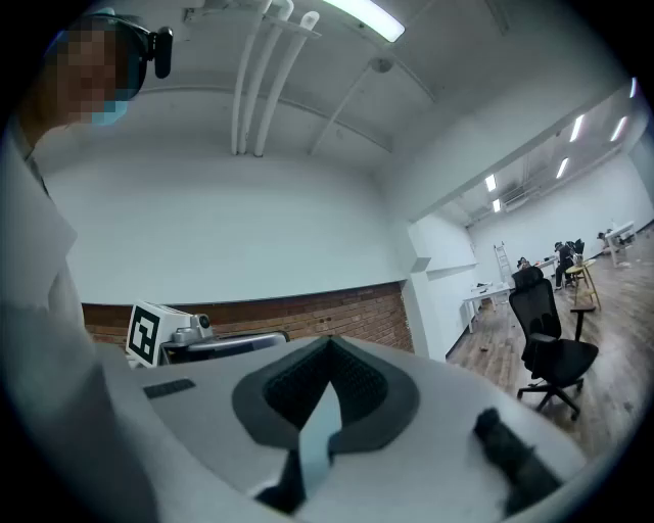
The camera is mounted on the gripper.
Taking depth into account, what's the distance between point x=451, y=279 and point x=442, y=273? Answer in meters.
0.43 metres
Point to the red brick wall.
x=308, y=311
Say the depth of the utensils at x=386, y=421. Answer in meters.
utensils not found
